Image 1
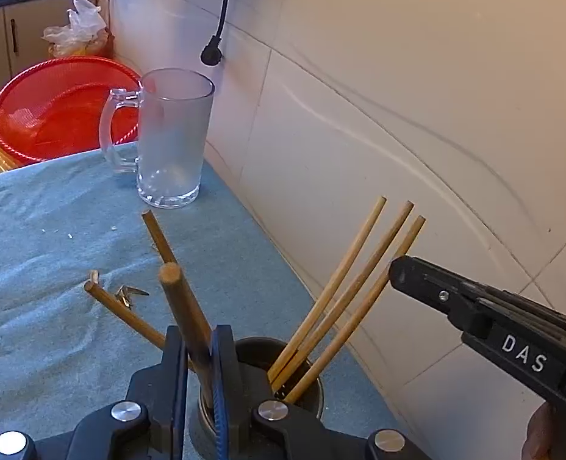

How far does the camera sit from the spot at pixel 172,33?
27.8 in
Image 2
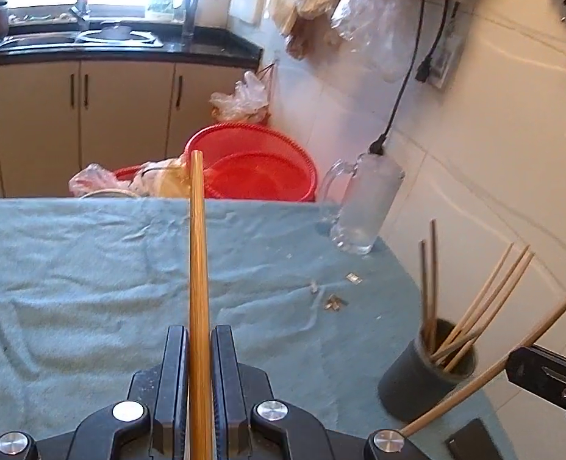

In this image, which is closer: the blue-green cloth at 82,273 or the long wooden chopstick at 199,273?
the long wooden chopstick
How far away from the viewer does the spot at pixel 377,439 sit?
2.8 in
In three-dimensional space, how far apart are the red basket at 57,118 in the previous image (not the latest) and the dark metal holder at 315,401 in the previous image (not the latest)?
32.2 in
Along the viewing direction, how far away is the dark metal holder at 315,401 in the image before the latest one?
9.1 in
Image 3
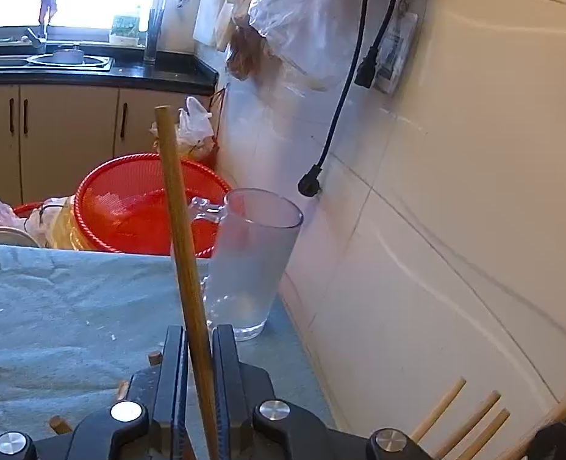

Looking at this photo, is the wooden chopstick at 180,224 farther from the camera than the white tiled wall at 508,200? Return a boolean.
false
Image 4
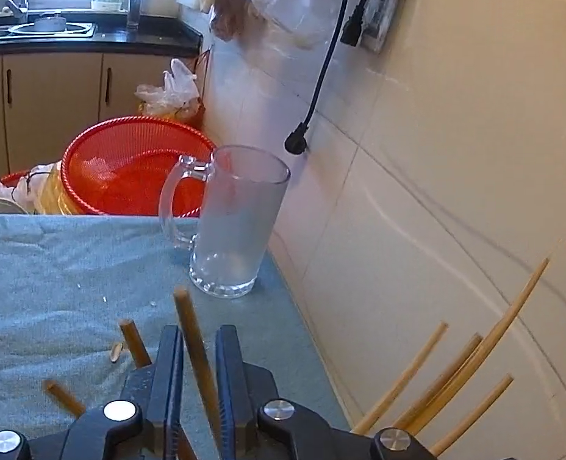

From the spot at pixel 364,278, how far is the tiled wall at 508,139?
10.5 in
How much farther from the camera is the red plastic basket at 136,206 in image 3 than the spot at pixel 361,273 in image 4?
13.1 in
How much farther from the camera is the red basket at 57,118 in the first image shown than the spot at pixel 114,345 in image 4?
16.4 in
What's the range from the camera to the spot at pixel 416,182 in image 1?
15.7 in
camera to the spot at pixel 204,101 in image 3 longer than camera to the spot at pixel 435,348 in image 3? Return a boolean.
true
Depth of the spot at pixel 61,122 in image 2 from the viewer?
48.7 in
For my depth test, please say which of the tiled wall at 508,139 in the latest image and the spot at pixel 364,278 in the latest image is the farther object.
the spot at pixel 364,278 in the latest image
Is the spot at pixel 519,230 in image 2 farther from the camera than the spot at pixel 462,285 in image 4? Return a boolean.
true
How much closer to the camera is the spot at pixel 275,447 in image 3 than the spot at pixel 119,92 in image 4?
43.6 in
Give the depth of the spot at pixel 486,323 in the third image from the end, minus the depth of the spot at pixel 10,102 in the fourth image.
-25.2 in
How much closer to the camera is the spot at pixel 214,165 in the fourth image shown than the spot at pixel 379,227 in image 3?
5.9 in
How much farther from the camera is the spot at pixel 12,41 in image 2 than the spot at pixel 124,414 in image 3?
42.1 in
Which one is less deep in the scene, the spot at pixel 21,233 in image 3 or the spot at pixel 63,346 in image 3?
the spot at pixel 63,346 in image 3
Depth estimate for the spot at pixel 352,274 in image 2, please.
22.7 in
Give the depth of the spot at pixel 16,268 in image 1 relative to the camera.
12.3 in
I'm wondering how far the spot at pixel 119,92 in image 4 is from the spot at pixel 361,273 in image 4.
43.4 in
